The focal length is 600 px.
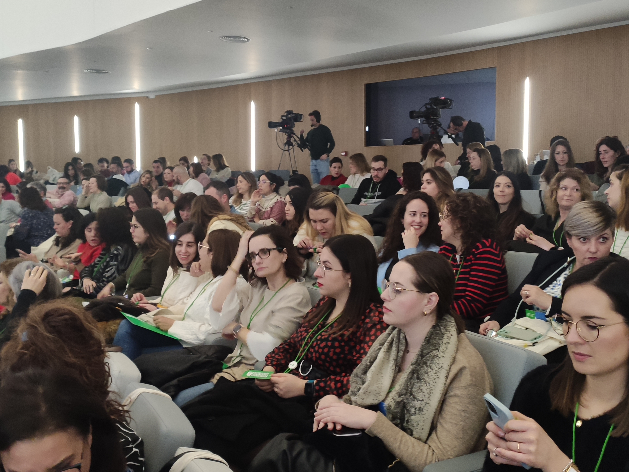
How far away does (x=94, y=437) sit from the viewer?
128 centimetres

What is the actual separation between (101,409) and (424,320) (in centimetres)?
110

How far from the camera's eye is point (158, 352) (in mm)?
3183

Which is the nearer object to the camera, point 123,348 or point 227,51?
point 123,348

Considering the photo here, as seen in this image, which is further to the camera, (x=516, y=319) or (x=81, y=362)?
(x=516, y=319)

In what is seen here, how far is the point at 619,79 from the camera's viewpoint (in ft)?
26.0

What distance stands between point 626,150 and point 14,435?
7.83 meters

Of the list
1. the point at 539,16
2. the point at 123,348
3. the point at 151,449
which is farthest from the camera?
the point at 539,16

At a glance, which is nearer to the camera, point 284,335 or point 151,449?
point 151,449

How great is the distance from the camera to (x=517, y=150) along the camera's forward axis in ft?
20.1

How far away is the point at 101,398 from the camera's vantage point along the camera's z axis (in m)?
1.52

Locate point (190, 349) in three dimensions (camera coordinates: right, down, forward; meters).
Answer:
(-0.62, 0.56, 2.97)

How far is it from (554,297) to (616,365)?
1.24 m

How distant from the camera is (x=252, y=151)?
44.8 feet

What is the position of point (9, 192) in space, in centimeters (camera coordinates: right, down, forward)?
(-460, -66, 910)

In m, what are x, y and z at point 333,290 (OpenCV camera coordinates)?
(0.08, 0.23, 2.56)

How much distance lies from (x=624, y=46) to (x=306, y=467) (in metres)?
7.97

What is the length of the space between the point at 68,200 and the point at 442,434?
27.3ft

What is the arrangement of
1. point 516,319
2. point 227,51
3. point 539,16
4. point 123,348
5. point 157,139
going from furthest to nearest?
1. point 157,139
2. point 227,51
3. point 539,16
4. point 123,348
5. point 516,319

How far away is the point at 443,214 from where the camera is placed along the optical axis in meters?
3.17

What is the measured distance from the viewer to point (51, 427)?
3.89 feet

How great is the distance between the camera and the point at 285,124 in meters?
11.0

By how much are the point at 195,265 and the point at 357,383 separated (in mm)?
1911
